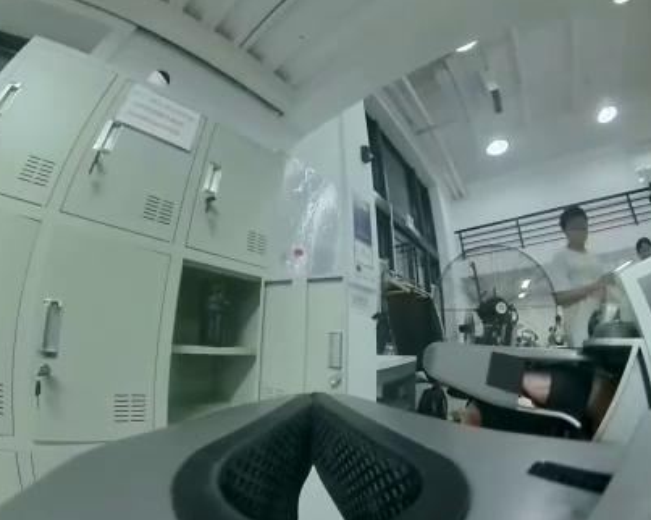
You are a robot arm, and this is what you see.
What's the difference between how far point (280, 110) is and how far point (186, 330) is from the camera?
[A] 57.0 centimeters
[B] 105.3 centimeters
B
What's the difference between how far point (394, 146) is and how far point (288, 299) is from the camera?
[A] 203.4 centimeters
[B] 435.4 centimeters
B
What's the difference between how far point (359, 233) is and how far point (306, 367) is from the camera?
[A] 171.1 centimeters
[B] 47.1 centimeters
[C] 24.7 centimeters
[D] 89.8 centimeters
A
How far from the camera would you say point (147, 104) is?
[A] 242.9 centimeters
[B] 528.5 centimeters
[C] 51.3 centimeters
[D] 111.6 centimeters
C
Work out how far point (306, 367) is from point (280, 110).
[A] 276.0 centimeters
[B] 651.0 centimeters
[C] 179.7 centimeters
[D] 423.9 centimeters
C
